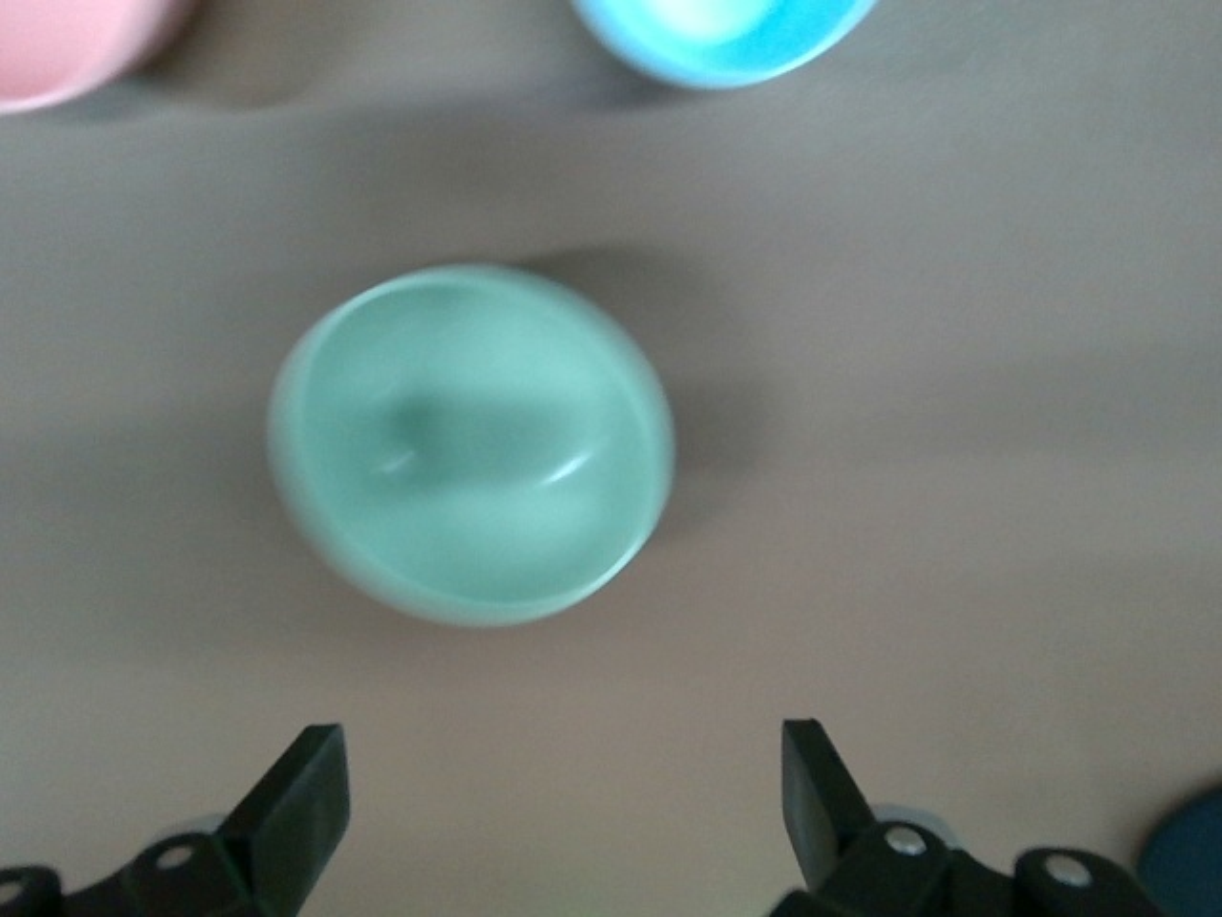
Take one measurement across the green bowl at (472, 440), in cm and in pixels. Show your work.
Real size ≈ 13.6 cm
Edges: (392, 282), (556, 610)
Apparent size = √((556 − 392)² + (610 − 282)²) = 367 px
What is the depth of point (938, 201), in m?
0.257
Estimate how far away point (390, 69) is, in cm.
24.8
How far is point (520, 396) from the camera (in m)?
0.294
